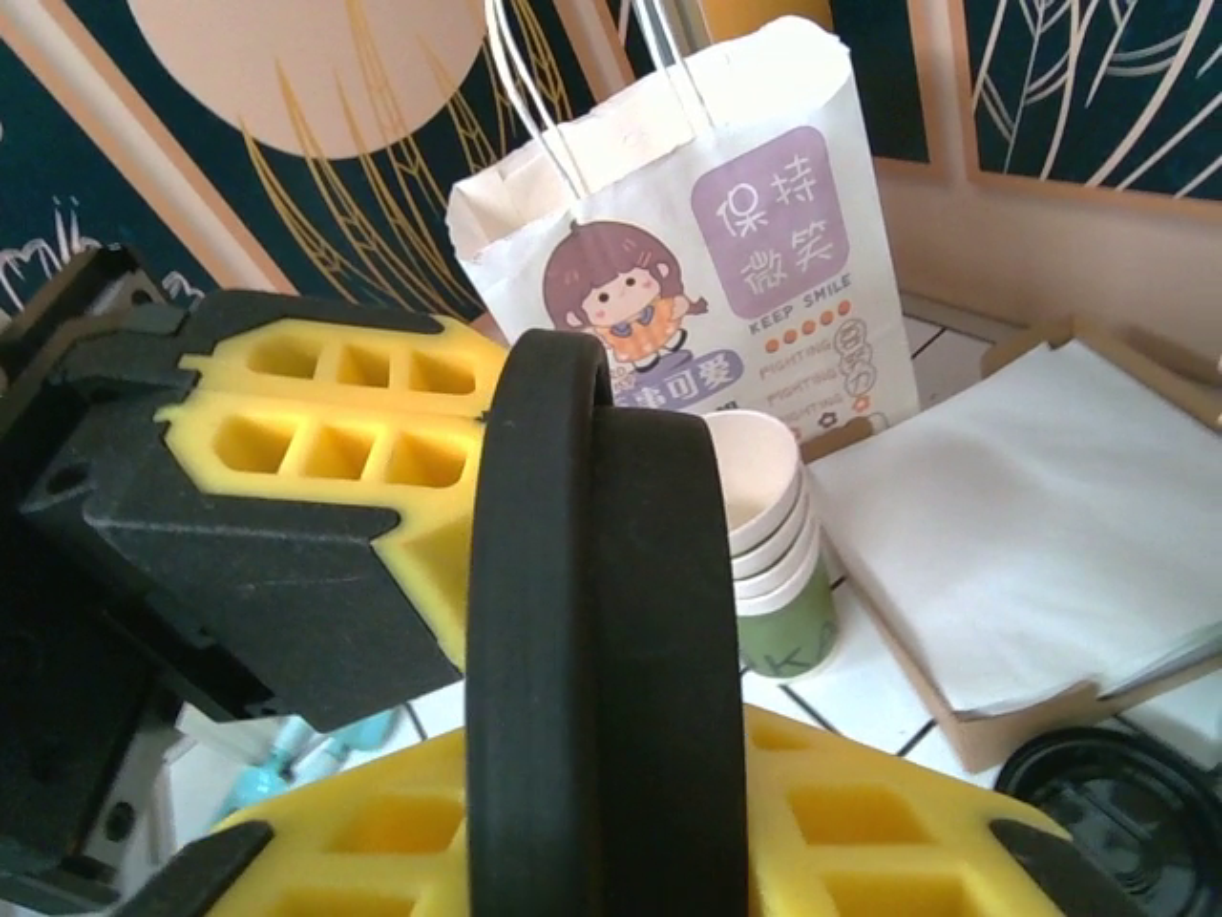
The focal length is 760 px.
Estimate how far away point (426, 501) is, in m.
0.101
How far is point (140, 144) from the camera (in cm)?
51.6
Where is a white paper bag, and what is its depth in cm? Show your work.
Position in the image: (694, 224)
Edge pixels: (483, 297), (879, 212)
Size in the image = √((879 − 483)² + (297 − 212)²) = 405 px
Real size ≈ 21.4 cm
Depth = focal length × real size ÷ size in the image = 760 × 21.4 ÷ 405 = 40.2 cm
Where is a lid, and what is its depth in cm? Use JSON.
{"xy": [1138, 810], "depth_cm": 31.5}
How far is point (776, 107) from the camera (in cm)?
35.5
